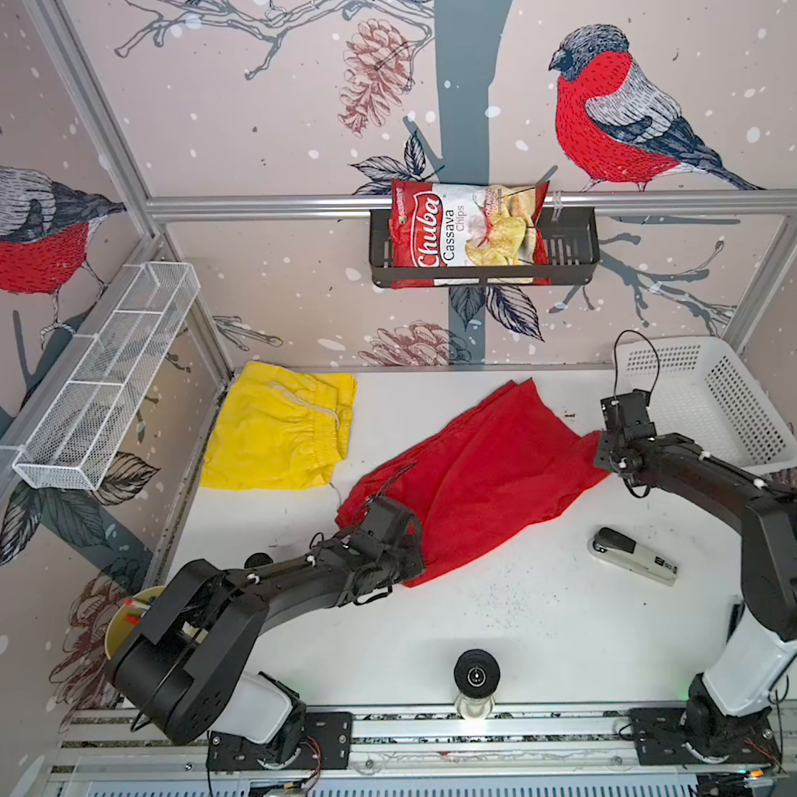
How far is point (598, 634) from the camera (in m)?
0.843
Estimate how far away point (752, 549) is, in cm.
51.2
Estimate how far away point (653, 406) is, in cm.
118.0
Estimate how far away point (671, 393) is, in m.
1.200
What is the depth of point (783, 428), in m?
1.004
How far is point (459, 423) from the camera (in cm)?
112.7
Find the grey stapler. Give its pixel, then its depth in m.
(607, 544), 0.902 m
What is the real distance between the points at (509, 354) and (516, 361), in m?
0.025
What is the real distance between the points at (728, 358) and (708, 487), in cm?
65.6
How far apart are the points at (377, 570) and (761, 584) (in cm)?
44.6
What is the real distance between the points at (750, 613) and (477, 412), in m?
0.675
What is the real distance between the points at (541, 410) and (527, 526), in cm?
30.4
